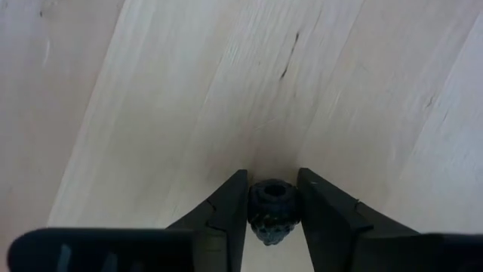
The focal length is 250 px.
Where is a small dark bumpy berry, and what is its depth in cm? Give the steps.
Location: (272, 209)
Edge pixels: (274, 179), (274, 244)
Apparent span = 244 - 179 = 65 px
Physical span ≈ 2.4 cm
Distance from the camera = focal length * physical span / apparent span = 250 * 2.4 / 65 = 9.2 cm
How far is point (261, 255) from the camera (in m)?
0.106
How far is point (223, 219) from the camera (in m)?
0.066
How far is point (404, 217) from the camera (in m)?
0.107
